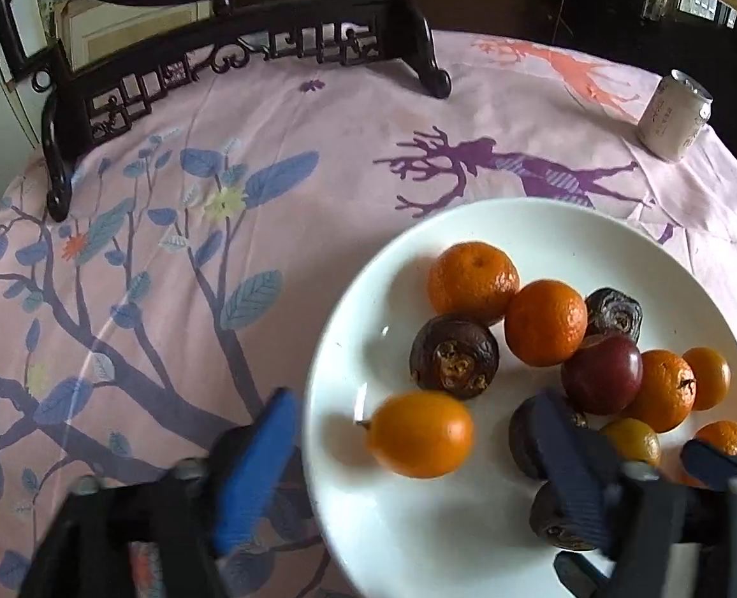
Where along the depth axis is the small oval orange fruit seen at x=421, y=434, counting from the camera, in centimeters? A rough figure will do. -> 14
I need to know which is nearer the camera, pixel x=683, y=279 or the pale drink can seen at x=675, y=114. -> pixel x=683, y=279
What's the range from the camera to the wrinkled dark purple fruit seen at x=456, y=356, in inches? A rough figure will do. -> 6
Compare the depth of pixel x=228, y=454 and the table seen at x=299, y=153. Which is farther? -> table seen at x=299, y=153
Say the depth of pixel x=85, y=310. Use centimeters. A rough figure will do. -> 21
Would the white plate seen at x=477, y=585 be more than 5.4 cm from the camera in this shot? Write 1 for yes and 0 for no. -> 1
